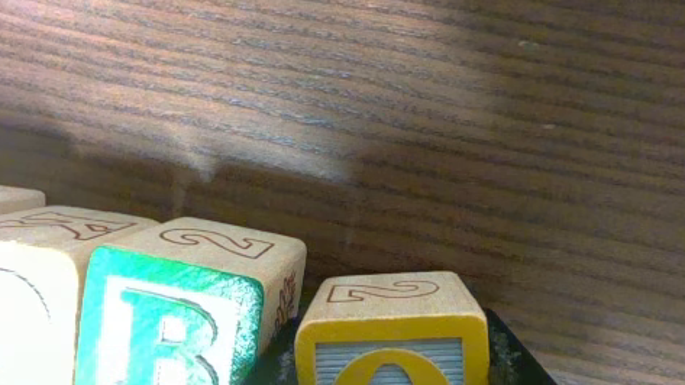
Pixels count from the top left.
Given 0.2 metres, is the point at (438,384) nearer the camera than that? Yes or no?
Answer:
yes
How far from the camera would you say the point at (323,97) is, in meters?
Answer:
The point at (323,97) is at a depth of 0.101 metres.
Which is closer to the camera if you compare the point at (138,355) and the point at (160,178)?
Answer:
For the point at (138,355) versus the point at (160,178), closer to the camera is the point at (138,355).
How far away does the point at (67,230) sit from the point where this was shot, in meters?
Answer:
From the look of it, the point at (67,230) is 0.092 metres from the camera.
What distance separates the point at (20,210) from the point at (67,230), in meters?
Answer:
The distance separating the point at (20,210) and the point at (67,230) is roughly 0.023 metres.
